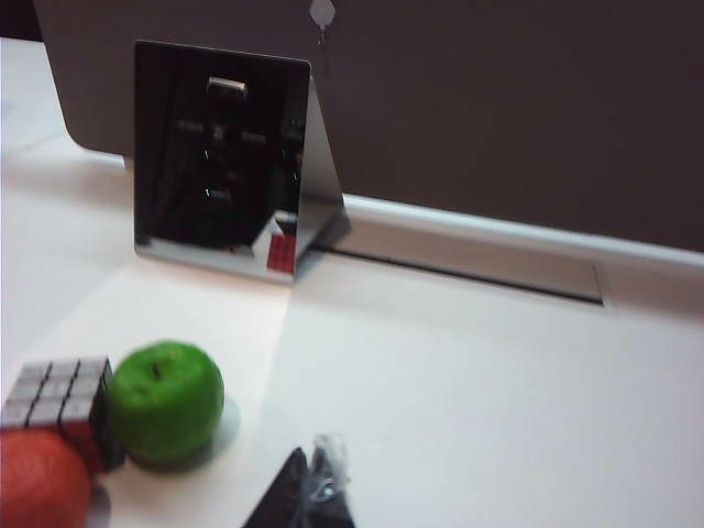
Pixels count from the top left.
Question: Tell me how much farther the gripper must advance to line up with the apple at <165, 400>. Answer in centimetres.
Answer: 17.0

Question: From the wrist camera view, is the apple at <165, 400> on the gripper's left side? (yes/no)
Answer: Yes.

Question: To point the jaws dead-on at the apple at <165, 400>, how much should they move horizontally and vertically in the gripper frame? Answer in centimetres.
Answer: 12.2 to the left, 16.9 down

